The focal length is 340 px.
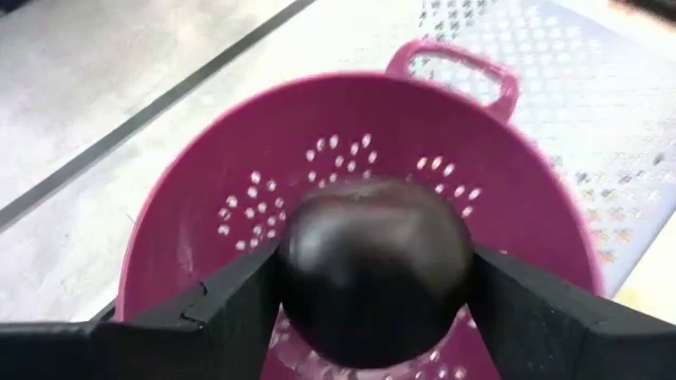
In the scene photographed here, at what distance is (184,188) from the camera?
0.14m

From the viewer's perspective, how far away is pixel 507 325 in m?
0.08

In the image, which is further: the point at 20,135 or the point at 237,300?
the point at 20,135

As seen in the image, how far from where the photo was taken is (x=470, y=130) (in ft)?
0.45

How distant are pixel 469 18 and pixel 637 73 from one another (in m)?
0.11

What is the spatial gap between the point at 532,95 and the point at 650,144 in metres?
0.07

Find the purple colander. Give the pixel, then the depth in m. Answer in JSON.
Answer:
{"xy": [211, 211], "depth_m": 0.149}

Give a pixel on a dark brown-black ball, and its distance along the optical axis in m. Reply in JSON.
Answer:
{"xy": [376, 268], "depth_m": 0.078}

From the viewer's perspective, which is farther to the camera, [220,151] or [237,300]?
[220,151]

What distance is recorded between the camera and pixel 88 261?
1.108ft

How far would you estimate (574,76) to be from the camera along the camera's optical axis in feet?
0.71

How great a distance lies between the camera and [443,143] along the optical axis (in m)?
0.15

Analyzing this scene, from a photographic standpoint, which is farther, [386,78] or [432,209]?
[386,78]

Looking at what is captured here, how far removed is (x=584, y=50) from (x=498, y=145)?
0.16 meters

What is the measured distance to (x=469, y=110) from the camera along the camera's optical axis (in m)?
0.13

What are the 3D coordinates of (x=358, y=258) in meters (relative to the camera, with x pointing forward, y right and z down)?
(0.079, 0.004, 0.015)

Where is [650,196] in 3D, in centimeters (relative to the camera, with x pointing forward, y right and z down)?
(18.1, 16.6, 0.2)

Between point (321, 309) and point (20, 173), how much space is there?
1.636 feet

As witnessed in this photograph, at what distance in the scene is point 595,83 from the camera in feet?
0.70
